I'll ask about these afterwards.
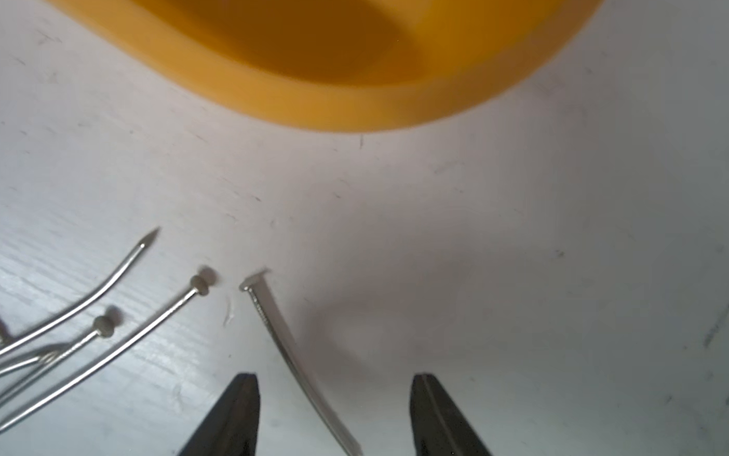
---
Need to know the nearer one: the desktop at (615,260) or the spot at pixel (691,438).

The desktop at (615,260) is closest.

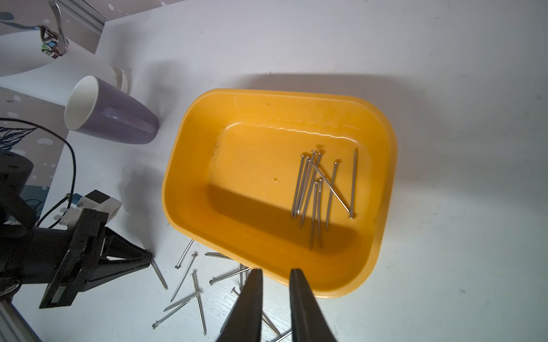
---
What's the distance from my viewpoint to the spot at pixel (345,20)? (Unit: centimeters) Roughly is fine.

It's roughly 26 centimeters from the lens.

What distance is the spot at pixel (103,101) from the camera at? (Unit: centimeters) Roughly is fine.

Roughly 27 centimeters.

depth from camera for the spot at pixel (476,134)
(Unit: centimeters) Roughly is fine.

Roughly 19 centimeters from the viewpoint.

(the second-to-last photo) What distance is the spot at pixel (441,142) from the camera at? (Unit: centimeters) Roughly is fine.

The camera is 12 centimeters from the spot at pixel (441,142).

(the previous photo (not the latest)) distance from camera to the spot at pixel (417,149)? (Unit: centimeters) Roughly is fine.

12 centimeters, roughly.

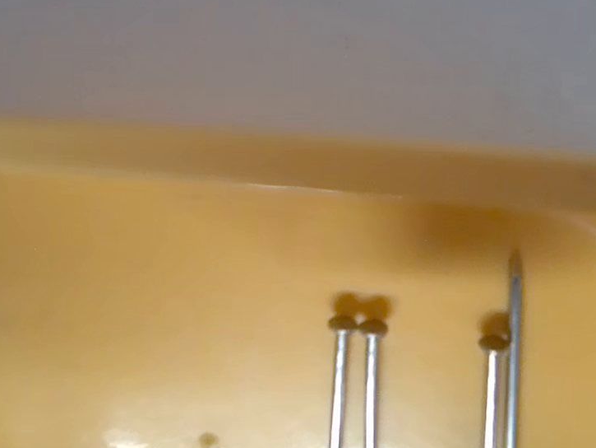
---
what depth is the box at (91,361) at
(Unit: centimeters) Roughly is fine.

It's 15 centimeters away.

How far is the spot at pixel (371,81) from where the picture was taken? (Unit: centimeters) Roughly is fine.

12 centimeters from the camera.

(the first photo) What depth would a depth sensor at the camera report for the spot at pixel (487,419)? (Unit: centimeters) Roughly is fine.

That's 15 centimeters.

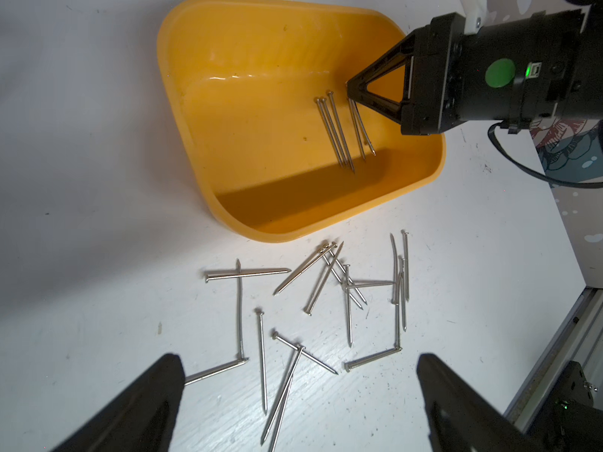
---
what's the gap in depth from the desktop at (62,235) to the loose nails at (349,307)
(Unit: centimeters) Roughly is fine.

Close to 8 centimeters.

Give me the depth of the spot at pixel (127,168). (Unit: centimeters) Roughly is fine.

19 centimeters.

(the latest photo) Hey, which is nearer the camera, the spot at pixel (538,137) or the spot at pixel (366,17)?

The nearer one is the spot at pixel (366,17).

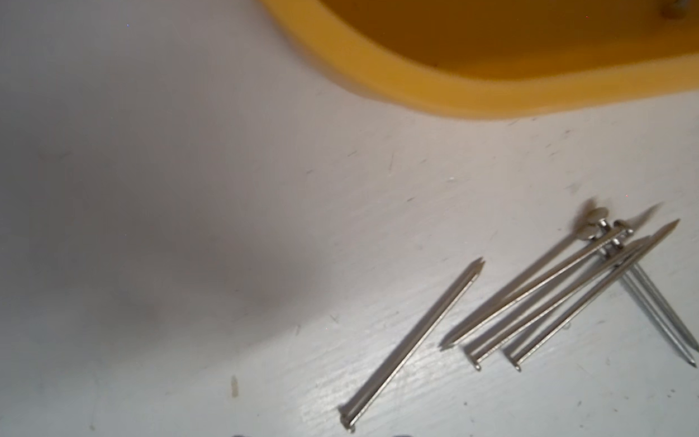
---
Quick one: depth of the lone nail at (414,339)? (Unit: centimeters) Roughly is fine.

Looks like 14 centimeters.

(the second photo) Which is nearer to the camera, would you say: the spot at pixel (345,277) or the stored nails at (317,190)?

The spot at pixel (345,277), by the look of it.

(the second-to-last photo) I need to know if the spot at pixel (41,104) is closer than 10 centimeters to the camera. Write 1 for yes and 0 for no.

0

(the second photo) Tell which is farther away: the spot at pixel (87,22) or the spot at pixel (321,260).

That would be the spot at pixel (87,22).

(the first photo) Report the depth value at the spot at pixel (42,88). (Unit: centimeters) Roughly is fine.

About 9 centimeters from the camera.

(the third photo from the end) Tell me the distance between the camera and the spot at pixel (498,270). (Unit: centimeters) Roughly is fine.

I'd estimate 12 centimeters.

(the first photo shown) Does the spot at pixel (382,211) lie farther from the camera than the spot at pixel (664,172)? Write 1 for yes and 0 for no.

0

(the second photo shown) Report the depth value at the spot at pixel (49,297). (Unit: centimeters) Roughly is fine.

It's about 21 centimeters away.

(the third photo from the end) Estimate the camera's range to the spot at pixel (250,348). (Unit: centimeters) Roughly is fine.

It's 14 centimeters away.

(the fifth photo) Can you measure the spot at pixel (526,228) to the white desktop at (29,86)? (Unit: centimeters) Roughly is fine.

Looks like 17 centimeters.

